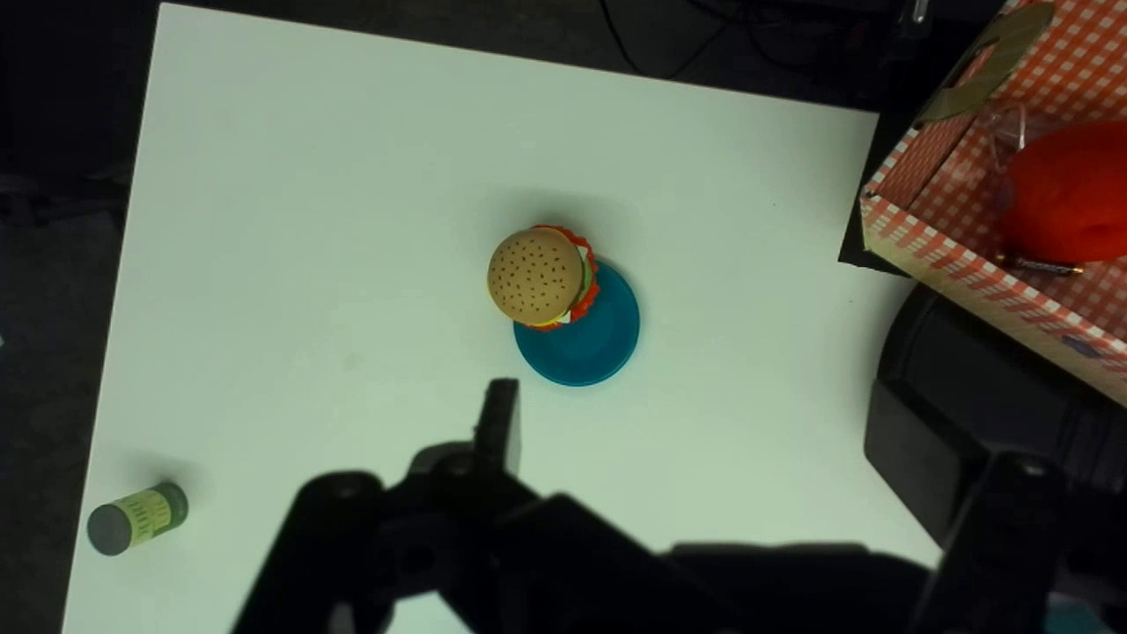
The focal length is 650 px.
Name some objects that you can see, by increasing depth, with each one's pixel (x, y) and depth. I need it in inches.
- red plush object: [1069, 184]; 13.5 in
- red checkered basket: [931, 210]; 16.4 in
- toy hamburger: [542, 277]; 17.1 in
- blue plate: [589, 350]; 19.6 in
- green cylindrical container: [117, 527]; 21.2 in

